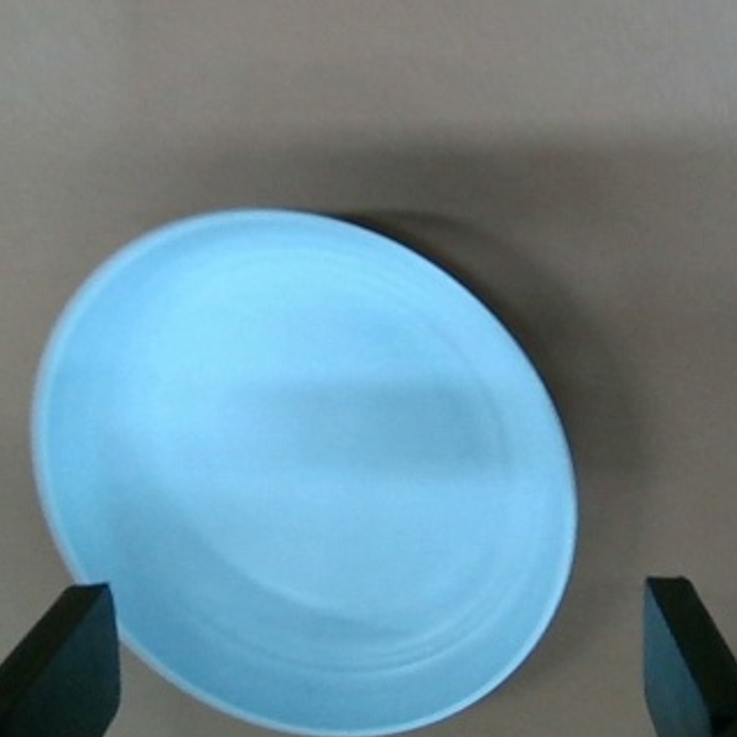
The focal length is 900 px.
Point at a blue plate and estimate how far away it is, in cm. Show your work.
Location: (303, 451)
Edge pixels: (132, 245), (478, 696)
Size in pixels = sqrt((478 - 132)**2 + (696 - 245)**2) = 568 px
Actual size ~ 19.0 cm
Distance from the camera = focal length * actual size / size in pixels = 900 * 19.0 / 568 = 30.1 cm
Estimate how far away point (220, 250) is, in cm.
31.1
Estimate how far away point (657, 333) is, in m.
0.290
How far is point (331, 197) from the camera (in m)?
0.311
